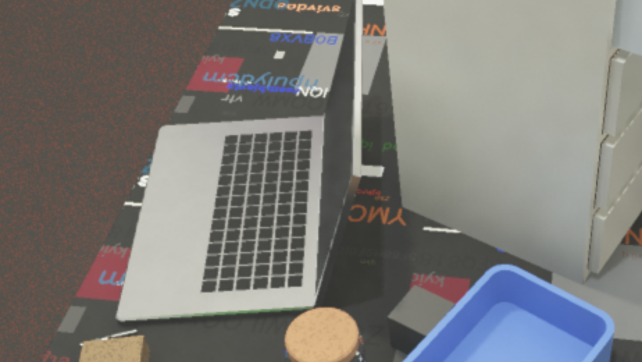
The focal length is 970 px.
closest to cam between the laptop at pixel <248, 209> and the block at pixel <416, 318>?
block
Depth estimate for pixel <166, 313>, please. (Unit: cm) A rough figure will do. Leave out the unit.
106
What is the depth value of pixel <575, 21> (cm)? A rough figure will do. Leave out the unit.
82
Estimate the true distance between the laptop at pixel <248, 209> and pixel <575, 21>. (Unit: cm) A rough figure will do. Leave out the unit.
49
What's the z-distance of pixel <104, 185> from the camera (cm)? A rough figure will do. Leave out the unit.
240
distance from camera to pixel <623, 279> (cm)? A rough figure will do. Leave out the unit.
103
